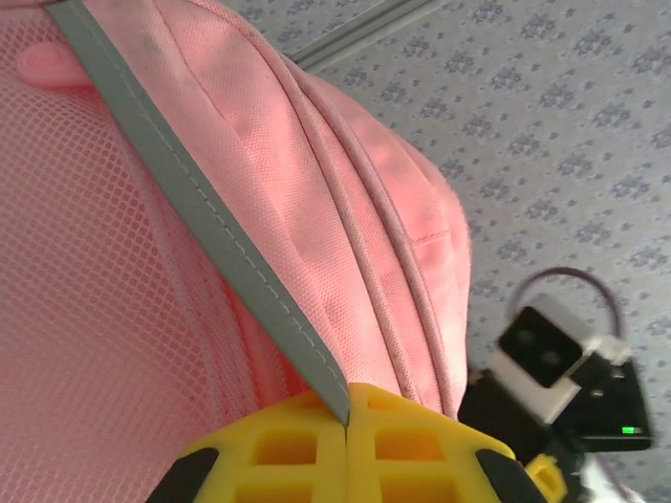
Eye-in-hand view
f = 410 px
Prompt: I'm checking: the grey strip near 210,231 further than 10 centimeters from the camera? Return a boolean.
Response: False

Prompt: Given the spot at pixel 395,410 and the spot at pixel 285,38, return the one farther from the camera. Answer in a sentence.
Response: The spot at pixel 285,38 is more distant.

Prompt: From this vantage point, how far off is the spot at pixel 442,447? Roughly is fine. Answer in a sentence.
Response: The camera is 6 centimeters from the spot at pixel 442,447.

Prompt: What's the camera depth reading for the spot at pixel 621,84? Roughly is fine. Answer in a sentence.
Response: It's about 62 centimeters away.

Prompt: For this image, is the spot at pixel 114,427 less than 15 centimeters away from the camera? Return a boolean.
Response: True

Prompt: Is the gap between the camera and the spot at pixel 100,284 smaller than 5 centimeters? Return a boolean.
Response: False

